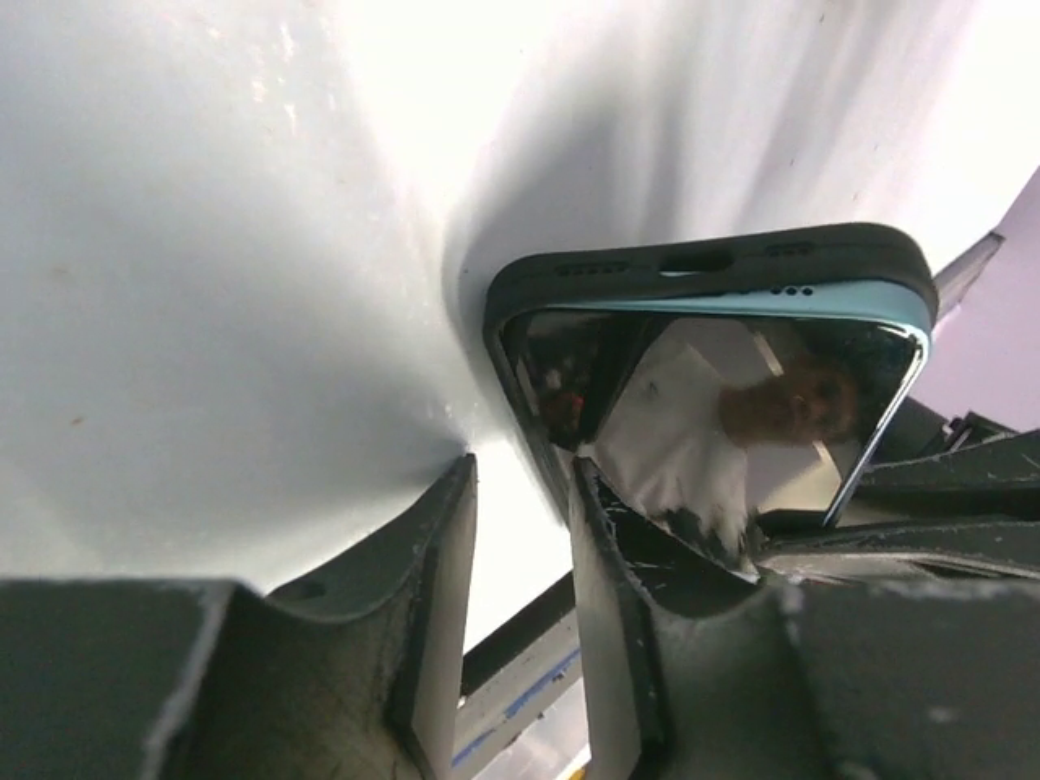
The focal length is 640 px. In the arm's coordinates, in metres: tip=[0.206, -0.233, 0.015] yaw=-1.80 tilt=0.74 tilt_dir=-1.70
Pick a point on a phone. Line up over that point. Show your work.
Phone: pixel (732, 374)
Spot straight below the gripper: (493, 448)
Offset right in the image: about 0.027 m
Offset up in the image: about 0.036 m
Image right, in the arm's axes = (cos(yaw), sin(yaw)) = (cos(-1.80), sin(-1.80)) = (-0.227, -0.974)
Image up, in the arm's axes = (-sin(yaw), cos(yaw)) = (0.974, -0.227)
Move = offset right * image right + offset up * image up = 0.027 * (-0.227, -0.974) + 0.036 * (0.974, -0.227) = (0.029, -0.034) m
Goal = tip + move = (0.206, -0.233) + (0.029, -0.034) = (0.235, -0.267) m
Length of the move = sqrt(0.029^2 + (-0.034)^2) = 0.045 m
Lined up before the move (within 0.02 m)? 0.045 >= 0.02, so no
